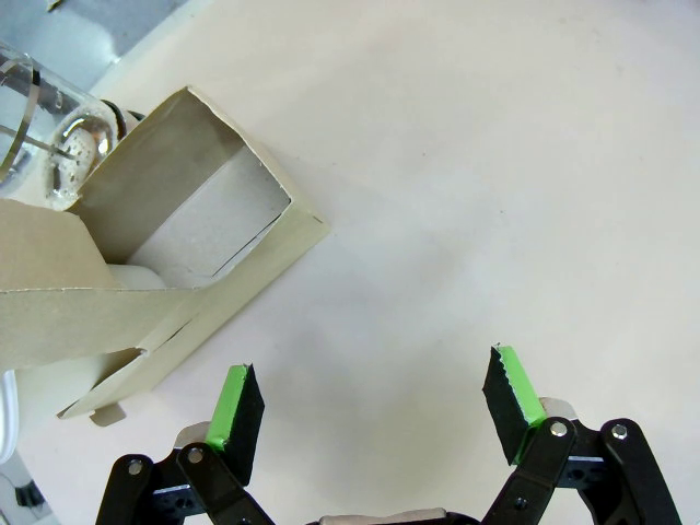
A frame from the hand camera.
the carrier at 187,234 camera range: 10 in
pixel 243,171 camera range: 10 in
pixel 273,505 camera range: 9 in
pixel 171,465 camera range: 3 in
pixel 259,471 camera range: 10 in
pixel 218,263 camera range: 10 in
